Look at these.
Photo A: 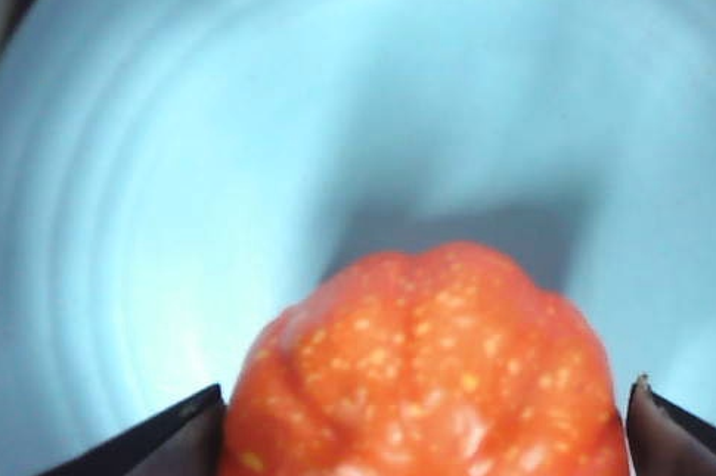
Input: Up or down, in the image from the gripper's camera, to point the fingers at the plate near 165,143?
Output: From the wrist cam's viewpoint, getting the tool on the plate near 165,143 means going up.
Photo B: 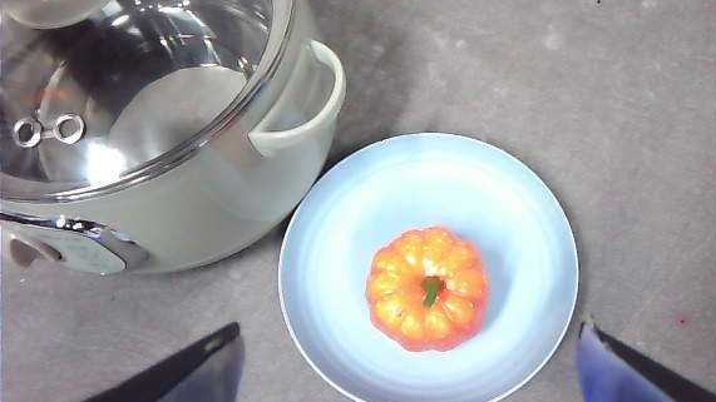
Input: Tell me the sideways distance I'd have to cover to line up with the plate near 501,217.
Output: For the fingers to line up with the plate near 501,217, the hand should shift 0.065 metres to the right.
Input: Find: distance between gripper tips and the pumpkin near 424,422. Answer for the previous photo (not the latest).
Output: The distance separating the pumpkin near 424,422 from the fingertips is 0.027 metres.
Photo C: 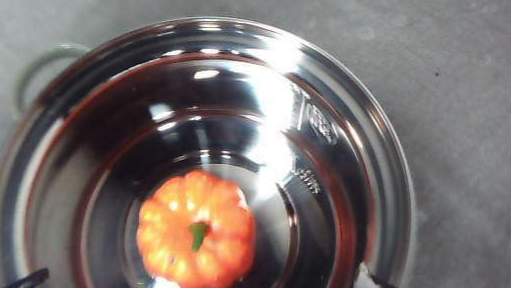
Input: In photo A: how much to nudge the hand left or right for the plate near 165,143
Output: To be in line with the plate near 165,143, the fingertips should slide 0.060 metres to the left.
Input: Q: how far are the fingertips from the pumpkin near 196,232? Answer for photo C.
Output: The pumpkin near 196,232 lies roughly 0.134 metres from the fingertips.
